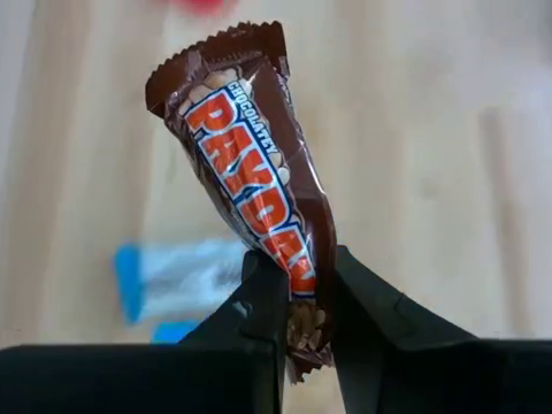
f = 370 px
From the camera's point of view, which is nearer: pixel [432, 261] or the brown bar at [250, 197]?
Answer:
The brown bar at [250, 197]
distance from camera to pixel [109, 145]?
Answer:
About 192 millimetres
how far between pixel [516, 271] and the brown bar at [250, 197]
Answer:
About 158 millimetres
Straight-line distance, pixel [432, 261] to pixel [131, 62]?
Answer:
About 189 millimetres
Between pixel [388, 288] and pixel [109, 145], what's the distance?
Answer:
About 164 millimetres
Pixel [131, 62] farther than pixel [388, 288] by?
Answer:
About 124 millimetres
